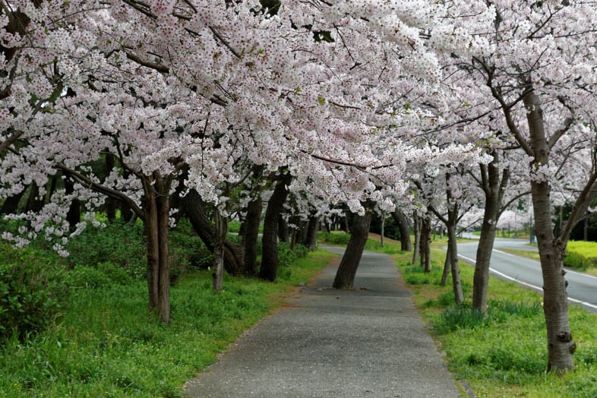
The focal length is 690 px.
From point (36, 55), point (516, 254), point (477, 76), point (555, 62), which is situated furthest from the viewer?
point (516, 254)

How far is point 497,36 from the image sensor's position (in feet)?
28.6

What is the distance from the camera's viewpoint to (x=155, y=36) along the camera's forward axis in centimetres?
544

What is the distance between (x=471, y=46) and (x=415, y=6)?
462 mm

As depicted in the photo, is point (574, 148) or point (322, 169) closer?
point (322, 169)

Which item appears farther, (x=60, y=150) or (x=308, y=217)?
(x=308, y=217)

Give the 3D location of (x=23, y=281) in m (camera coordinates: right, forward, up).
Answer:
(-3.51, 8.74, -1.05)

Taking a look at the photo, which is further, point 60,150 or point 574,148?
point 574,148

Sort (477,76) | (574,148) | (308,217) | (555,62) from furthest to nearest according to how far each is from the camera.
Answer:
(308,217)
(574,148)
(477,76)
(555,62)

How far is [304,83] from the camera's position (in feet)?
20.1

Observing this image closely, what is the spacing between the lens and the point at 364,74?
8055mm

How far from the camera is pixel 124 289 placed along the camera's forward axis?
1497 cm

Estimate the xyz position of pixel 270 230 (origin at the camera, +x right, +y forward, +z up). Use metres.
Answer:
(-0.90, 22.36, -1.02)

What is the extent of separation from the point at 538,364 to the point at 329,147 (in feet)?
14.5

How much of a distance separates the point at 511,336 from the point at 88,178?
7519 mm

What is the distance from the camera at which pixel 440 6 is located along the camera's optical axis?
4.61 meters

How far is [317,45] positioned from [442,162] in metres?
2.59

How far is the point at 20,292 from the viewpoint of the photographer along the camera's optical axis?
8467 mm

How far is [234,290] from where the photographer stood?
17725 millimetres

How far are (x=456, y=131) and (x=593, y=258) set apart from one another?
27813 mm

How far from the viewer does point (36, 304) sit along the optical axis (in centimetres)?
862

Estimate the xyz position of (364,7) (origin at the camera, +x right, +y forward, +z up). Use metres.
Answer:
(0.38, 4.01, 1.11)

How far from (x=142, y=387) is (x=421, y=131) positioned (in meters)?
5.15
